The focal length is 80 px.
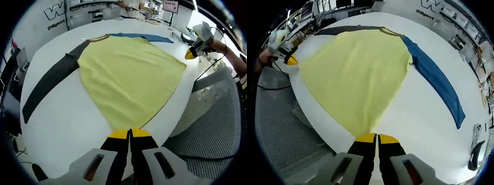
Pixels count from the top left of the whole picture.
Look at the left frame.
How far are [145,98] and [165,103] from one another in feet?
0.180

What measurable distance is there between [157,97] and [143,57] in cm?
15.7

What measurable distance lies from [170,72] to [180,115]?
5.79 inches

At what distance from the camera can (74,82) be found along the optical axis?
0.192 meters

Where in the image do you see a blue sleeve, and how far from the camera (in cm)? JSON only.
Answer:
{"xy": [144, 37], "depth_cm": 35.1}

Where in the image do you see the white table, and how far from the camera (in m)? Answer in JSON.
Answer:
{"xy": [65, 119], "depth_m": 0.139}

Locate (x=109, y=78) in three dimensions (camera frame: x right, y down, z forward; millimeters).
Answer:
(-41, -36, 202)

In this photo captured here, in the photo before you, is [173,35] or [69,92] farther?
[173,35]

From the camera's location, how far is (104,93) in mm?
179

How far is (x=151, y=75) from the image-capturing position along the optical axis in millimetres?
222

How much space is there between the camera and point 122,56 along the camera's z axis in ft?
0.844

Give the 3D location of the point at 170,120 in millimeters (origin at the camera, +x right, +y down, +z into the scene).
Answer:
(101, 64, 157)

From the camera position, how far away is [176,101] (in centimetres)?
18.5

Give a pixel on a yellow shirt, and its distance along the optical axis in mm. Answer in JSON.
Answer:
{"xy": [129, 78], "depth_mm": 207}

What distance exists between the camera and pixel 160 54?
29.4 centimetres

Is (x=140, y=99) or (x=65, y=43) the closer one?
(x=140, y=99)

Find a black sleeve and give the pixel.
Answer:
(50, 83)

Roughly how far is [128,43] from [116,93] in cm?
26.9

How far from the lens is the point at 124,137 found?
0.285ft

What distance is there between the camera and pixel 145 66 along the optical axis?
0.784ft

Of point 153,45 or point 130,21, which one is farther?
point 130,21
